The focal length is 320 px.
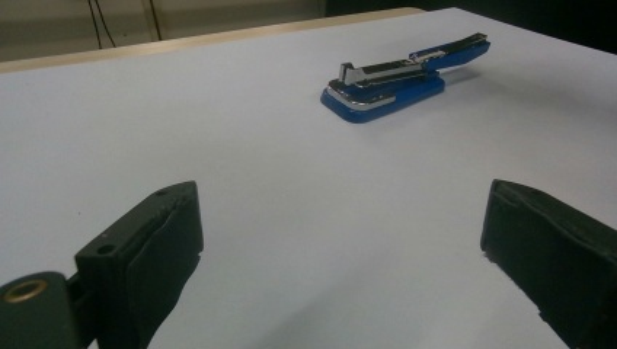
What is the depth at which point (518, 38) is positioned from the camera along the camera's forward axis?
1.603ft

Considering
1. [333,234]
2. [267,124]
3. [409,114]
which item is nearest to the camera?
[333,234]

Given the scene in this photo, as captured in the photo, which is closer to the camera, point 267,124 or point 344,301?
point 344,301

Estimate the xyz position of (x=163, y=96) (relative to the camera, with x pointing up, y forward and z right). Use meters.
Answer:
(0.072, 0.291, -0.134)

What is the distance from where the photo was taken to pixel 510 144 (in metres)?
0.270

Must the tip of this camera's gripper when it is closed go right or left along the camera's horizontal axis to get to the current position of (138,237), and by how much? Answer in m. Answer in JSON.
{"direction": "left", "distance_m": 0.046}

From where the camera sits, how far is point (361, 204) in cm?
20.6

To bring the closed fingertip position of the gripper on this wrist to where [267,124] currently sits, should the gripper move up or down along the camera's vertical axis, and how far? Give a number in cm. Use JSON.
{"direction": "up", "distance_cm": 5.0}

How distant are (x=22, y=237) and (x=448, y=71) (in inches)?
16.27

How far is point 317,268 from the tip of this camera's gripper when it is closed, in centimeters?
7.0

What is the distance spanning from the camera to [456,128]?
11.10 inches

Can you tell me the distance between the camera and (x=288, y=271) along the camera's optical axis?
0.546 feet

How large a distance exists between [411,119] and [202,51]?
0.253m

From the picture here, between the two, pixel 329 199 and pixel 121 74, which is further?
pixel 121 74

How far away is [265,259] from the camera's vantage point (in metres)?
0.171

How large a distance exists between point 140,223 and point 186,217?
14 mm

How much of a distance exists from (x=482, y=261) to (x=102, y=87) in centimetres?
34.3

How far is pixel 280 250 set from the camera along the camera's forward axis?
176 mm

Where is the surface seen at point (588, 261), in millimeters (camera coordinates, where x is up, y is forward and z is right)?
(-17, 61, 54)

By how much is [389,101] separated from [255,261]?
7.54 inches

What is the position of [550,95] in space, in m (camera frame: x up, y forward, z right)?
(0.088, 0.347, 0.268)

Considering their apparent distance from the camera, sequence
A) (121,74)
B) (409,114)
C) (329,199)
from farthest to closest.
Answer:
1. (121,74)
2. (409,114)
3. (329,199)

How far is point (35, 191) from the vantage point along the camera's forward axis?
0.196m

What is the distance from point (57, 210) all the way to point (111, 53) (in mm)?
301

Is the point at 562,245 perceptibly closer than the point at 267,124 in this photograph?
Yes

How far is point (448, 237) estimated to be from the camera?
190mm

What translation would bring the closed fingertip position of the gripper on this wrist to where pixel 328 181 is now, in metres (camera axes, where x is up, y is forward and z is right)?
(0.003, 0.107, 0.004)
